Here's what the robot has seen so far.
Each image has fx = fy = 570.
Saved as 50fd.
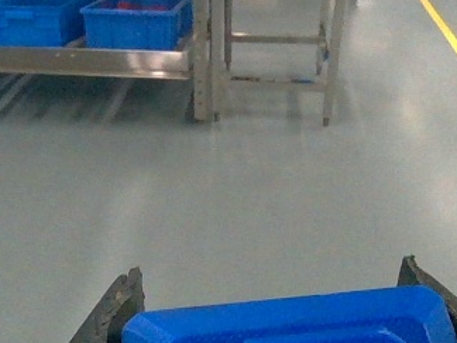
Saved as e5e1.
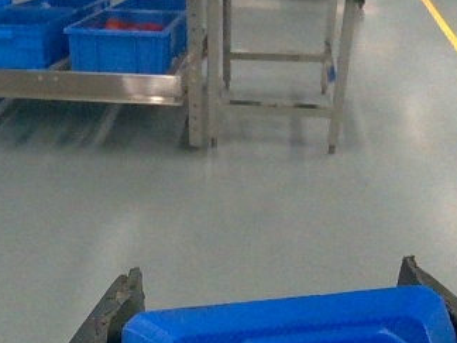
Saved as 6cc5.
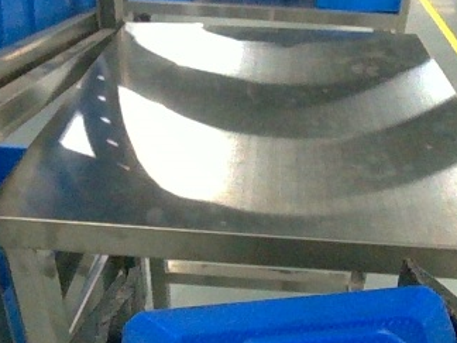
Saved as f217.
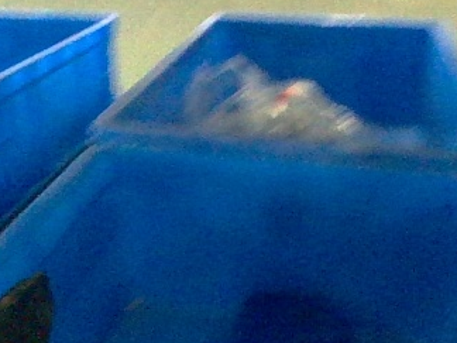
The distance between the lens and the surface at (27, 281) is 0.10 metres.
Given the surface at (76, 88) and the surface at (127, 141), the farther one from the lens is the surface at (76, 88).
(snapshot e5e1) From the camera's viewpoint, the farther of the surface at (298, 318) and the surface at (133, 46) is the surface at (133, 46).
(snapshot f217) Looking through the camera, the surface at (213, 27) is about 0.84 metres away.
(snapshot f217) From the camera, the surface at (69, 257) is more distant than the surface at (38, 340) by 0.31 metres.
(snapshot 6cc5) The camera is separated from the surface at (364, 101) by 0.80 metres.
